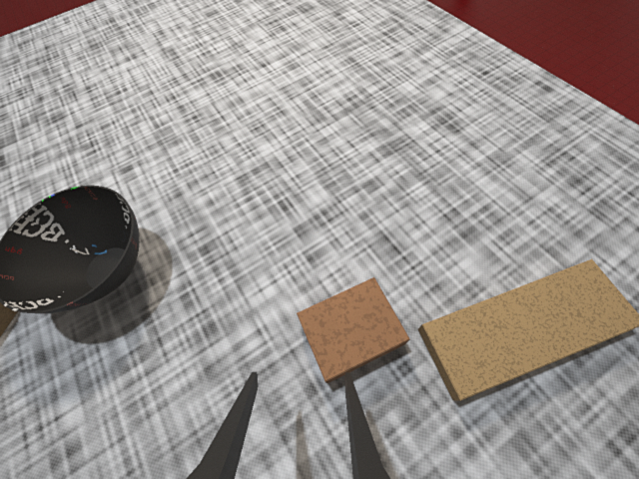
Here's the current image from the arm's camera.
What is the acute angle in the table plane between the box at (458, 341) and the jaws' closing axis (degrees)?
20
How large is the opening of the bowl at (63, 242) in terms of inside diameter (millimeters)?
107
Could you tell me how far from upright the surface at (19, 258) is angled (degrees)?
25
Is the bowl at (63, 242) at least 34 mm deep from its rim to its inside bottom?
yes
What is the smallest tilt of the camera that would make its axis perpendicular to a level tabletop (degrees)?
28
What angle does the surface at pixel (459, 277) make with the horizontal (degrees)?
0
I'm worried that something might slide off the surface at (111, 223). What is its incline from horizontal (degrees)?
54
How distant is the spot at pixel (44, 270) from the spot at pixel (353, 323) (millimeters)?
266
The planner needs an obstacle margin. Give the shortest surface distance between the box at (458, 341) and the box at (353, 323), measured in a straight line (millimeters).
14
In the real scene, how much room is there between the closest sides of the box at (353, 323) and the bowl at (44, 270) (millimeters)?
135
